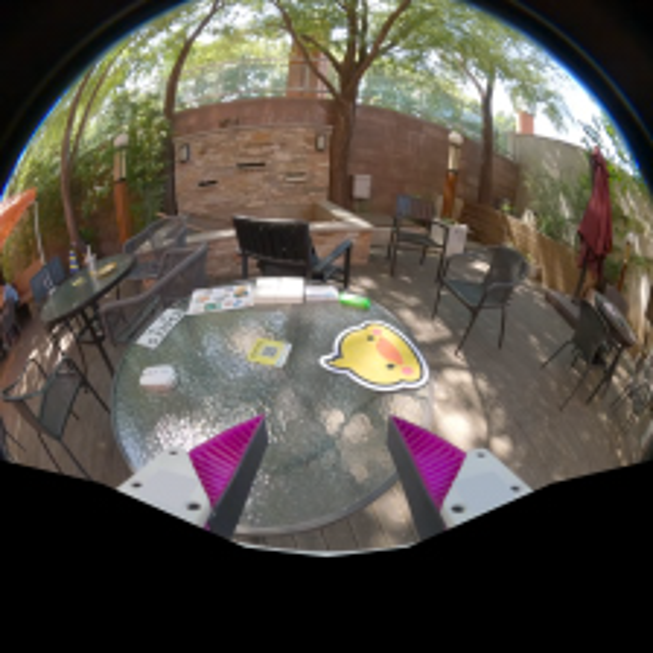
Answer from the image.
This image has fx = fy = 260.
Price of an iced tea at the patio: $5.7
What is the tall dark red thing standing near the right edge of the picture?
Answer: It is a closed patio umbrella.
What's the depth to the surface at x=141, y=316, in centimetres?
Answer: It's about 90 cm away.
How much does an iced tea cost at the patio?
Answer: $5.7
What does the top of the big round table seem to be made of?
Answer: Textured glass
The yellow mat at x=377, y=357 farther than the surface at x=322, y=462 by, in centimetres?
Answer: Around 21 cm deeper.
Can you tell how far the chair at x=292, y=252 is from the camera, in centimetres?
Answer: Approximately 123 cm.
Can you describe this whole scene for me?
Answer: This is a shady outdoor patio with dark chairs, round tables and trees, enclosed by walls. A gripper with two magenta-lined fingers is held over a round table that has a yellow cartoon-faced item and several flat papers or cards on it. Sunlight falls through the leaves and dapples the floor.
